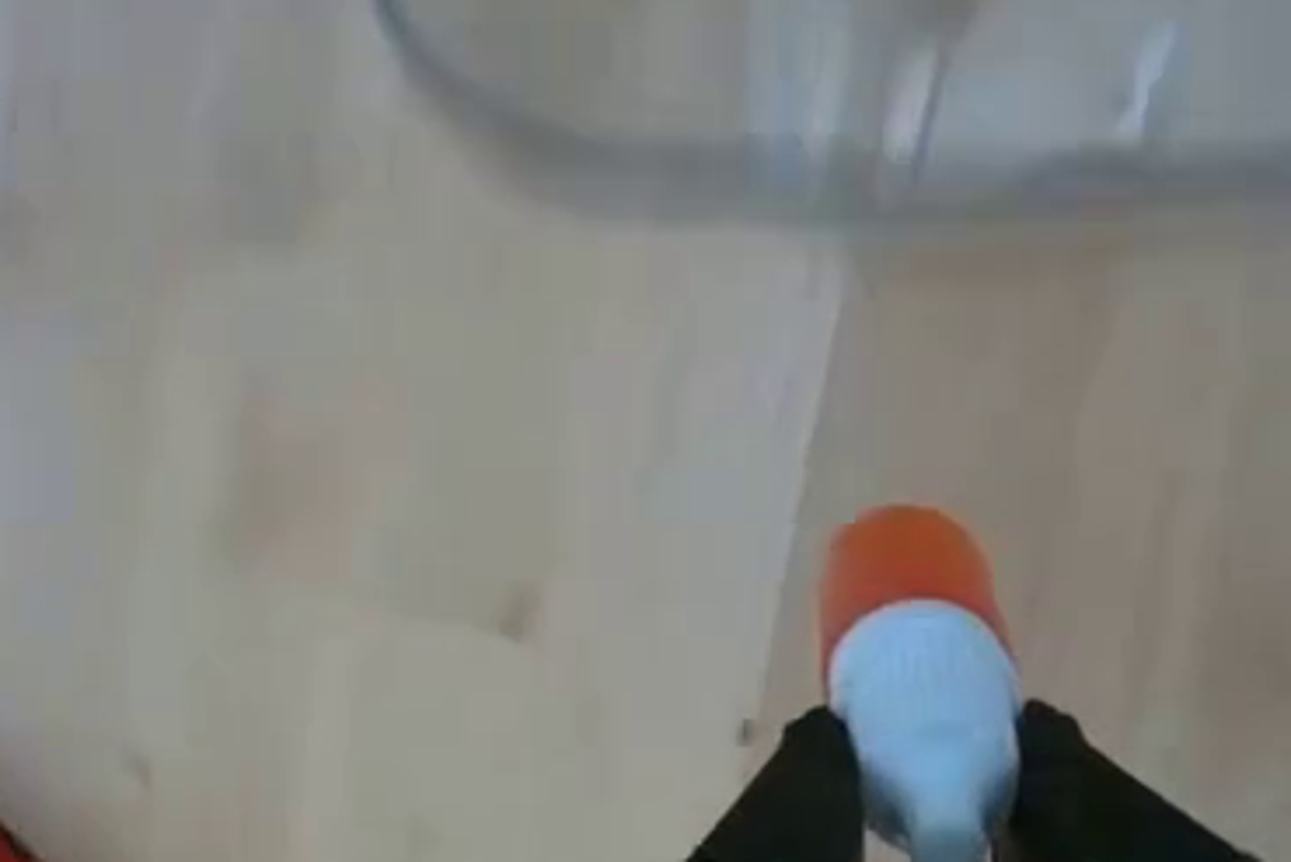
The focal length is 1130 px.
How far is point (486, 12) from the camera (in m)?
0.213
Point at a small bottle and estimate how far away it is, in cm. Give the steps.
Pixel: (919, 664)
Endpoints: (842, 715), (1014, 669)
Size in the image = √((1014 − 842)² + (715 − 669)²) = 178 px
Real size ≈ 1.7 cm
Depth = focal length × real size / size in the image = 1130 × 1.7 / 178 = 10.8 cm
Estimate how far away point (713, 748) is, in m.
0.215
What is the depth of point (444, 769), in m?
0.227
